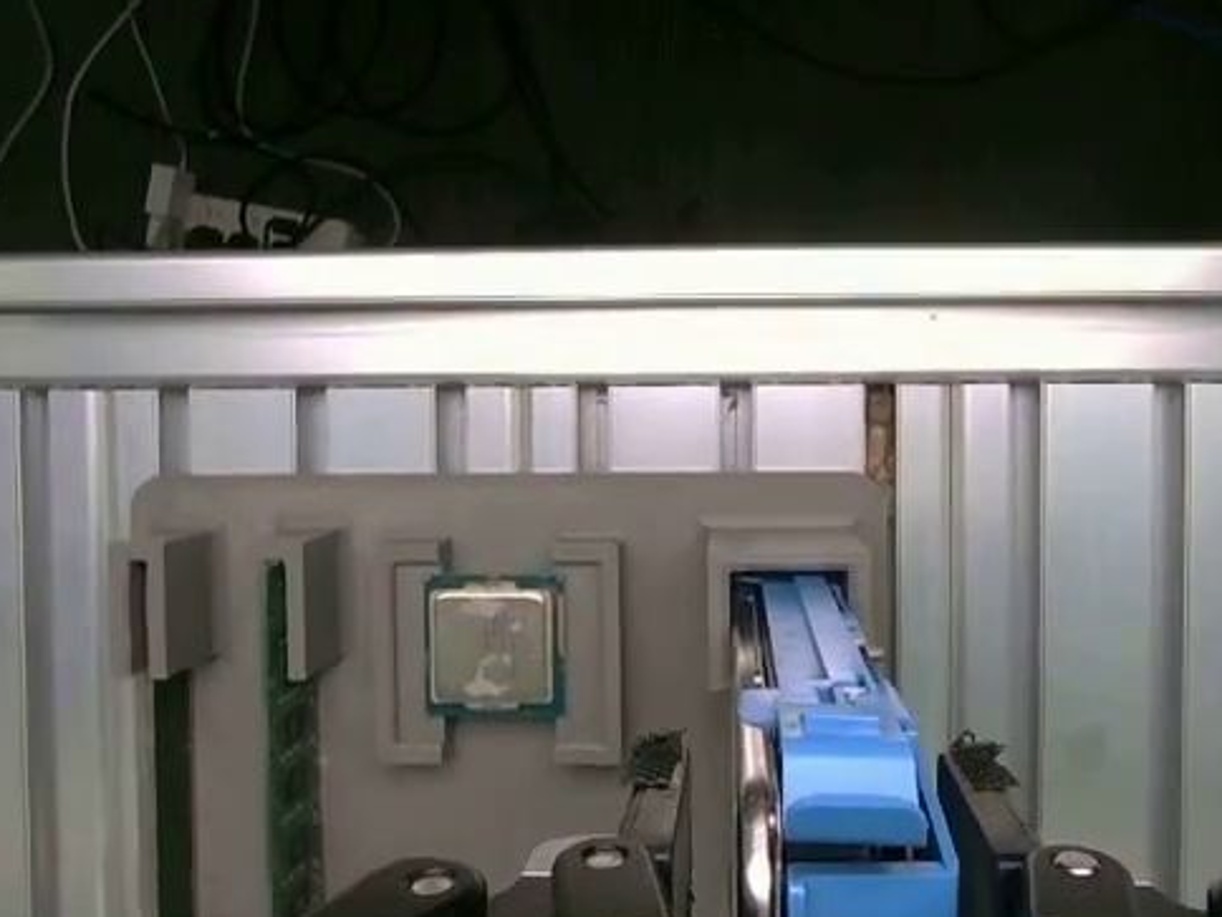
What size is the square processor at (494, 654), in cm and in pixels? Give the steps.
Real span ~ 3.6 cm
Edge pixels: (494, 577), (494, 713)
Span in pixels = 713 - 577 = 136 px
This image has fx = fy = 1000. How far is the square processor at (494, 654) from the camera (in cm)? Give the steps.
Depth = focal length * real span / span in pixels = 1000 * 3.6 / 136 = 26.5 cm
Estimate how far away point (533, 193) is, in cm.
110.4
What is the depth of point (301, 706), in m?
0.262
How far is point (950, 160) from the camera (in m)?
1.096
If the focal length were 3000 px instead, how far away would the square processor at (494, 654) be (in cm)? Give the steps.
Depth = focal length * real span / span in pixels = 3000 * 3.6 / 136 = 79.4 cm
